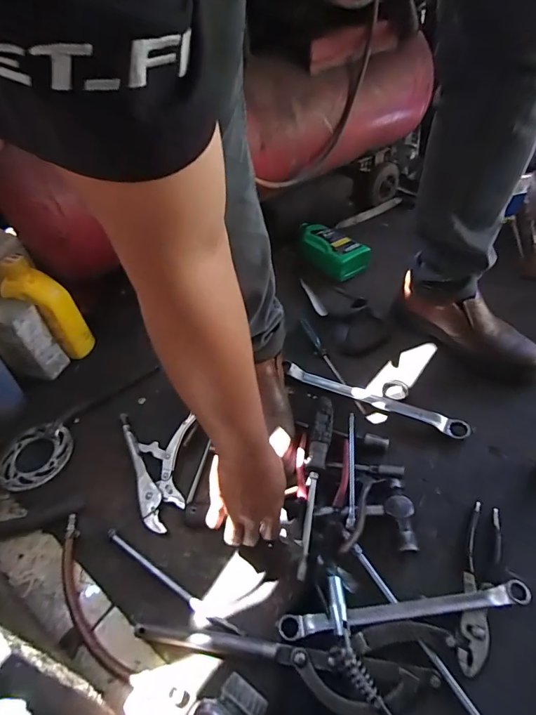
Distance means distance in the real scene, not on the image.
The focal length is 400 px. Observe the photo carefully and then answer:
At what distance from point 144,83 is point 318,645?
0.526m

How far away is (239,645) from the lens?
450mm

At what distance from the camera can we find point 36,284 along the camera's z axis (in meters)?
0.700

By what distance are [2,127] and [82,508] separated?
552 millimetres

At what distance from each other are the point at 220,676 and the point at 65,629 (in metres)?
0.204

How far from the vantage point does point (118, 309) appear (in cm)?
87.2

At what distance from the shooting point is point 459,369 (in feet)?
2.352

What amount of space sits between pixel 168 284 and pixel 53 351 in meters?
0.627

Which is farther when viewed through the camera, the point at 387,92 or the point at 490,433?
the point at 387,92

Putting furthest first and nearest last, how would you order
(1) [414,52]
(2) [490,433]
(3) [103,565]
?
(1) [414,52] → (2) [490,433] → (3) [103,565]

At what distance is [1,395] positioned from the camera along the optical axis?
696mm

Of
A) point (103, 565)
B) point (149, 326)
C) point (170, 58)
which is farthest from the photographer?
point (103, 565)

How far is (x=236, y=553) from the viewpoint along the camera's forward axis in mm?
539

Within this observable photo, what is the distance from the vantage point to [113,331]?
2.823ft

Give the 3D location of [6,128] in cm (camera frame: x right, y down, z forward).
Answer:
(-12.5, -10.9, 18.9)

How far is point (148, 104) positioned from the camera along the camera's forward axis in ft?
0.559

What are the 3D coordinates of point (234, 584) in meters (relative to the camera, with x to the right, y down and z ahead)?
(-0.043, 0.293, 0.514)

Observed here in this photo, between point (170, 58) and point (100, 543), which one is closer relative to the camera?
point (170, 58)

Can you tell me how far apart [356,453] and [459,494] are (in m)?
0.151

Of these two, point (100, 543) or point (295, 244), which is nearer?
point (100, 543)

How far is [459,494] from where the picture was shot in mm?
565

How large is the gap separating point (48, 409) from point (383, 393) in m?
0.639

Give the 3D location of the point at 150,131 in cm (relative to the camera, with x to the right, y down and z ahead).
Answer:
(-5.2, -10.1, 17.7)
